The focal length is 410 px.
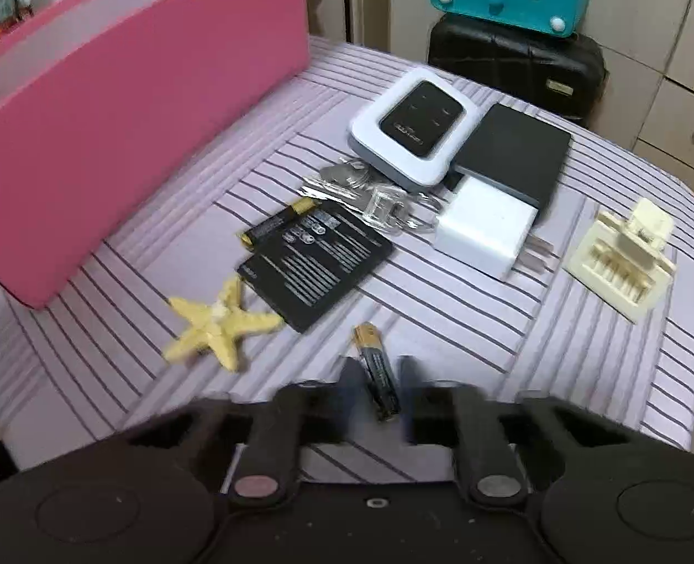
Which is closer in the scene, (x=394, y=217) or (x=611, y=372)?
(x=611, y=372)

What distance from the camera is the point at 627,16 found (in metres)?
0.575

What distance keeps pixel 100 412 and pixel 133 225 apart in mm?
113

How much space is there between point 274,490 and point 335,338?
0.121 m

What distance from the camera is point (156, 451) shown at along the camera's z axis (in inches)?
2.52

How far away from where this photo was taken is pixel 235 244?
0.211m

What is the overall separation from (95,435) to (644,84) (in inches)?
41.71

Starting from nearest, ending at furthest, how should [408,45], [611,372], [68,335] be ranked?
[611,372] → [68,335] → [408,45]

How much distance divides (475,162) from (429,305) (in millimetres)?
88

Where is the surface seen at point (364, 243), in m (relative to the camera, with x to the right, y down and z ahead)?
(0.009, -0.019, 0.199)

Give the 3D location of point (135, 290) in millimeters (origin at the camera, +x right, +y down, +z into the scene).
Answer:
(-112, 5, 198)

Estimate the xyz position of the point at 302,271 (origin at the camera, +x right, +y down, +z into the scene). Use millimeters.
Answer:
(-21, -5, 191)

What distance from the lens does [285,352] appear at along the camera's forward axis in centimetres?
17.5

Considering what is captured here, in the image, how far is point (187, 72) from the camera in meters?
0.211

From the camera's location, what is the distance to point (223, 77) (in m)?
0.238

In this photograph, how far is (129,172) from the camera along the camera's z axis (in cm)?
21.1

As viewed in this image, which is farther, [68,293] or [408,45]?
[408,45]

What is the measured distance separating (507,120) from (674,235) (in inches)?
5.32

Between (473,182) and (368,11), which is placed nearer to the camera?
(473,182)

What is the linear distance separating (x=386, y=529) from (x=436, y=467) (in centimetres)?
10.7

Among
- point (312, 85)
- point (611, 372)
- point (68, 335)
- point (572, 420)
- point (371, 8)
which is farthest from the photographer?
point (371, 8)

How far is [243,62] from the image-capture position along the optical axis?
24.6cm

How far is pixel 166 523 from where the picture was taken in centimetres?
4.7
